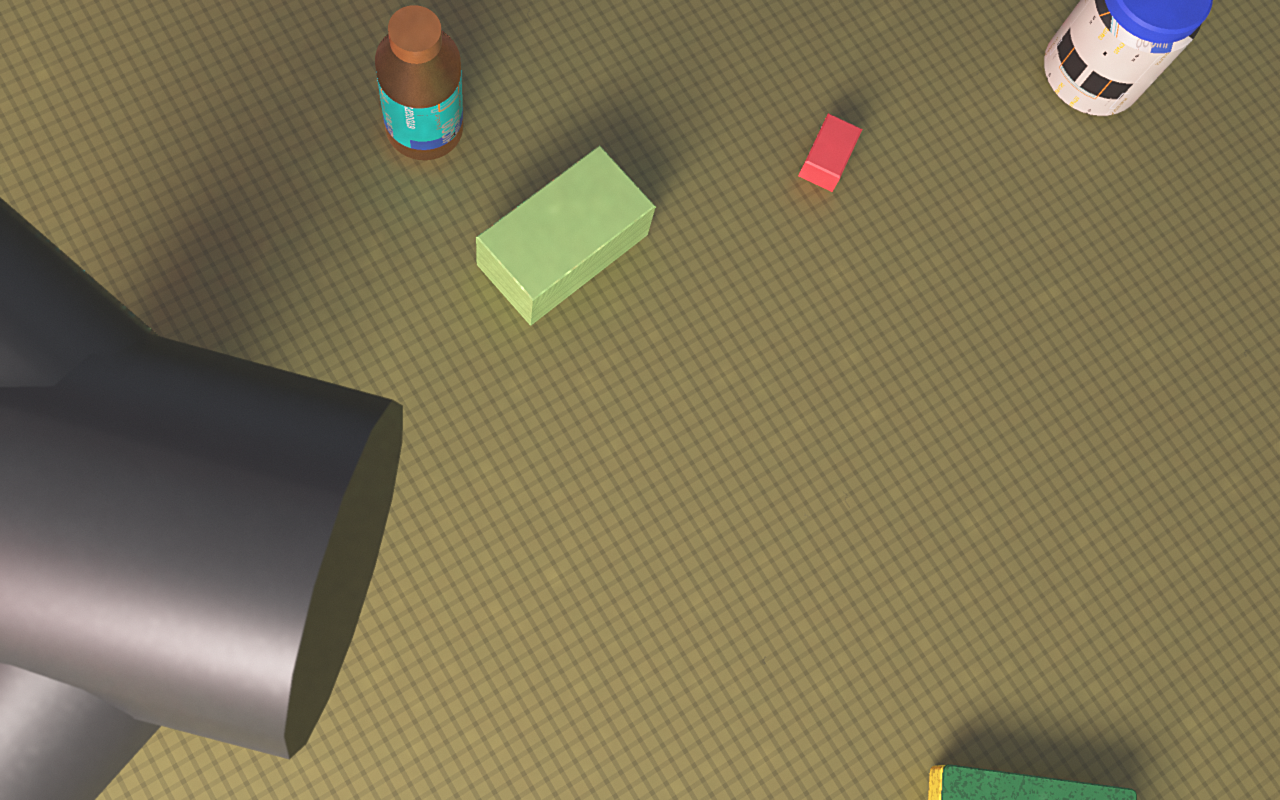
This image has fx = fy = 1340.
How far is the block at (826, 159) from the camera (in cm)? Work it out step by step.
True size ≈ 4.5 cm
Opposite edges: (816, 183), (845, 121)
Apparent size = √((845 − 816)² + (183 − 121)²) = 68 px
Depth = focal length × true size / apparent size = 1340 × 4.5 / 68 = 88.7 cm
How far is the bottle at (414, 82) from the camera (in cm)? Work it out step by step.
True size ≈ 4.9 cm
Opposite edges: (378, 85), (461, 80)
Apparent size = √((461 − 378)² + (85 − 80)²) = 83 px
Depth = focal length × true size / apparent size = 1340 × 4.9 / 83 = 79.1 cm
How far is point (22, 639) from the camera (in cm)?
31.6
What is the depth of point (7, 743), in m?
0.327
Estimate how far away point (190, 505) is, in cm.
31.0
